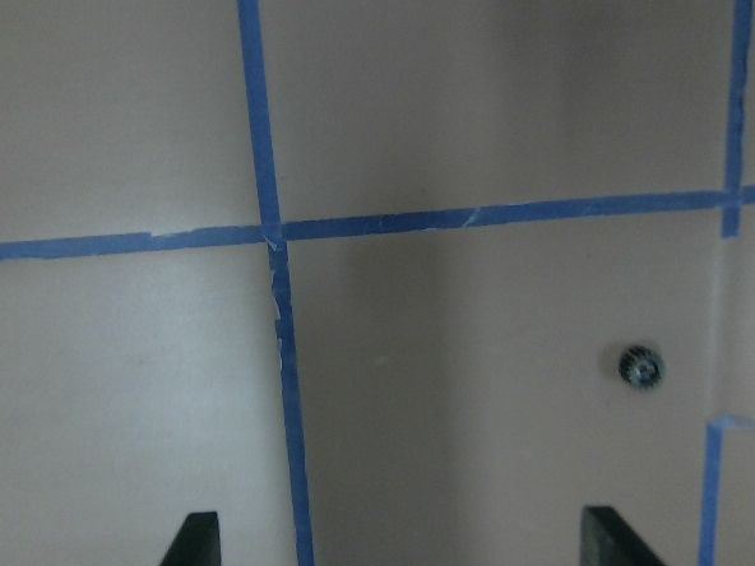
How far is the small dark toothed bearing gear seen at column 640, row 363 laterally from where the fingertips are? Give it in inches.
Right 5.8 in
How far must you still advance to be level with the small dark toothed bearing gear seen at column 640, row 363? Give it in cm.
17.1 cm
